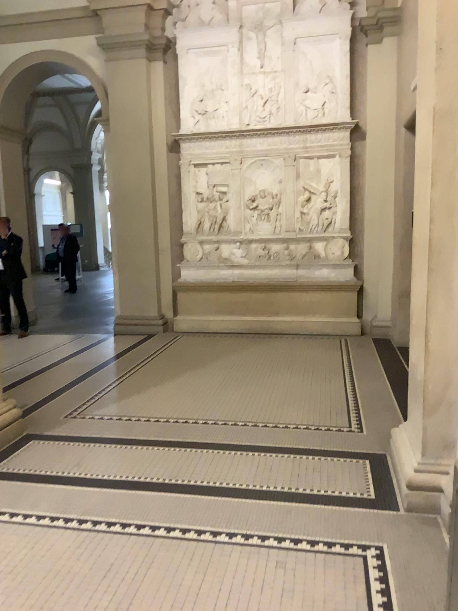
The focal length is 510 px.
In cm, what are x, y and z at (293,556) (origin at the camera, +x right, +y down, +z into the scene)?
(29, 117, 236)

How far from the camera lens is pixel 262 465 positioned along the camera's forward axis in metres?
3.28

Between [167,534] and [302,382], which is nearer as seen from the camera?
[167,534]

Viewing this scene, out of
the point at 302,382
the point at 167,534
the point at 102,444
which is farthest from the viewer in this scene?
the point at 302,382

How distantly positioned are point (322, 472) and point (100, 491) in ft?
4.43

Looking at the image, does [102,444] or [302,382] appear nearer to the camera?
[102,444]

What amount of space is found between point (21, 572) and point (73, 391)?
251 cm

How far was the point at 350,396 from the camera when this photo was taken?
451 centimetres

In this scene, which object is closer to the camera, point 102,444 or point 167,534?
point 167,534

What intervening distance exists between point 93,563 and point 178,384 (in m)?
2.59

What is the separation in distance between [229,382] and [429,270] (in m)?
2.60

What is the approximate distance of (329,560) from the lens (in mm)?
2316

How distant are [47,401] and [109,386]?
1.99 feet

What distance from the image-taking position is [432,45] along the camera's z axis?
8.13 ft

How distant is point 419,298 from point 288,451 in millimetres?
1385

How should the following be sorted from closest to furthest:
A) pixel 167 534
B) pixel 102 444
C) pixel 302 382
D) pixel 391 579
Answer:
pixel 391 579
pixel 167 534
pixel 102 444
pixel 302 382

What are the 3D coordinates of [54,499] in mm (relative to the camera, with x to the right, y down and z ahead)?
(-1002, 1116, 2900)

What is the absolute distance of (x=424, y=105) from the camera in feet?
8.37

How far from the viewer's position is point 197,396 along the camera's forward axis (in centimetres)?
457

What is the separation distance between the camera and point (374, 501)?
2820 millimetres

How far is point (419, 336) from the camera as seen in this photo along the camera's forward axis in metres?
2.87

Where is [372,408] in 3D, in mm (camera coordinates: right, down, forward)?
(1189, 873, 4238)

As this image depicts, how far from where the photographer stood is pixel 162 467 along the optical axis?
3.28m
